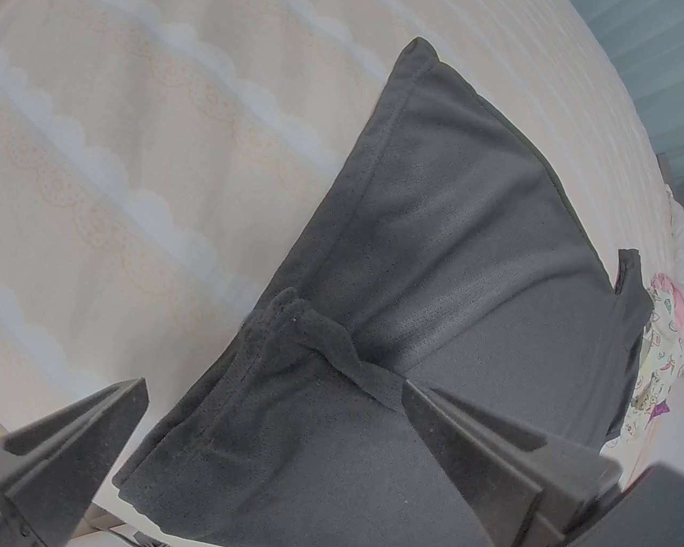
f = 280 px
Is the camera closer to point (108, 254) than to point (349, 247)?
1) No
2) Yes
2
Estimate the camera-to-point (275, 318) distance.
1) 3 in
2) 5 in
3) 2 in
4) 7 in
2
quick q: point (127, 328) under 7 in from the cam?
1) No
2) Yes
2
